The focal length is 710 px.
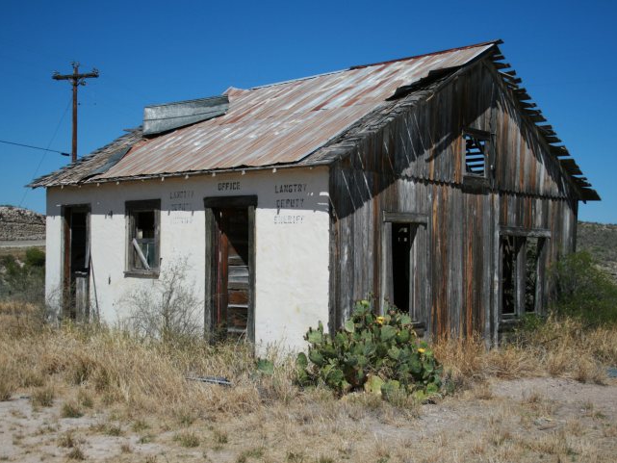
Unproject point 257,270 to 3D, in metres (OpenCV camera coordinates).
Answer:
(-0.70, 0.54, 9.80)

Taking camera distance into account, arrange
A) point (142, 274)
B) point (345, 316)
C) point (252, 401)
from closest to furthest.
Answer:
1. point (252, 401)
2. point (345, 316)
3. point (142, 274)

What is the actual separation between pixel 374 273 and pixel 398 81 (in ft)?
12.5

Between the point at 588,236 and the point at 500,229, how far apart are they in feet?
129

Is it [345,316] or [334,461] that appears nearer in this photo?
[334,461]

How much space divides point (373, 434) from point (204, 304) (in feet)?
15.2

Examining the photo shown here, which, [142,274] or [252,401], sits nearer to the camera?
[252,401]

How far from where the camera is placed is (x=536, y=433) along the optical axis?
6736 millimetres

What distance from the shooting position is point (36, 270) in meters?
24.6

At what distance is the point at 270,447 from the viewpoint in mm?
6260

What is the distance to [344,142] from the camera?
906cm

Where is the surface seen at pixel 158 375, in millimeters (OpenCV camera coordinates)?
(-1719, 1652, 8126)

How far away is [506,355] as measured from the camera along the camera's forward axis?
9.90m

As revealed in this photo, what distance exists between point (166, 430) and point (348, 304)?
3.13m

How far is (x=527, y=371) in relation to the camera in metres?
9.78

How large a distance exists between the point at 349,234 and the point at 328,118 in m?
2.33

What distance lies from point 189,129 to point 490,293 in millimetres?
6376

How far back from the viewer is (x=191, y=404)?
7377 millimetres

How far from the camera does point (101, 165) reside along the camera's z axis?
13.6 m

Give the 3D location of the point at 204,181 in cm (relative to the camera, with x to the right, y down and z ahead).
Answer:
(-156, -75, 1066)

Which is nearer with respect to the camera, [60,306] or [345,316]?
[345,316]

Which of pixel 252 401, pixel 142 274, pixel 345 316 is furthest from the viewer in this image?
pixel 142 274

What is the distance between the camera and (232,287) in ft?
35.2
